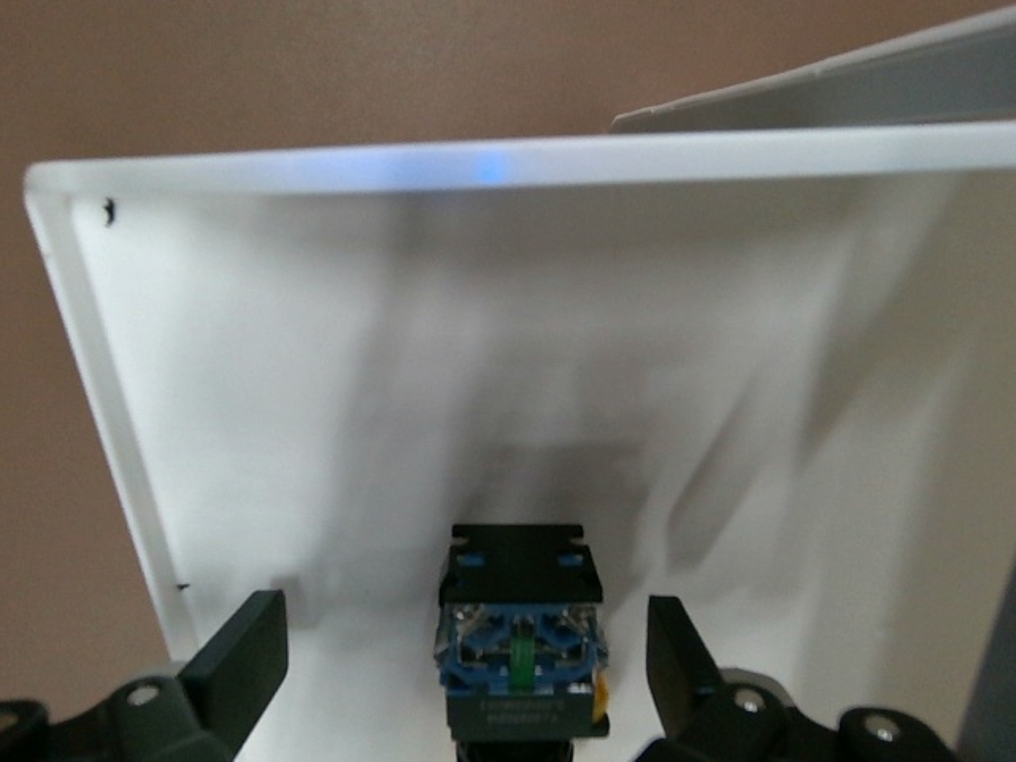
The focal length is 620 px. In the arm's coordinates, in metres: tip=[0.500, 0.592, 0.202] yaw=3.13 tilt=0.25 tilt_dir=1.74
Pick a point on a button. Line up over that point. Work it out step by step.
Button: at (523, 651)
Spot straight below the gripper: (471, 607)
Error right in the picture ~ 0.011 m
Error up in the picture ~ 0.016 m, after correcting for the viewing angle (in raw pixels, the point is below the landing spot)
Picture right, in the arm's axes = (cos(yaw), sin(yaw)) = (cos(3.13), sin(3.13)) = (-1.000, 0.012)
Picture up, in the arm's axes = (-sin(yaw), cos(yaw)) = (-0.012, -1.000)
Move = error right * picture right + error up * picture up = 0.011 * (-1.000, 0.012) + 0.016 * (-0.012, -1.000) = (-0.011, -0.016) m
Goal = tip + move = (0.500, 0.592) + (-0.011, -0.016) = (0.489, 0.576) m
Length of the move = sqrt((-0.011)**2 + (-0.016)**2) = 0.019 m
Lined up already (within 0.02 m)? 0.019 < 0.02, so yes
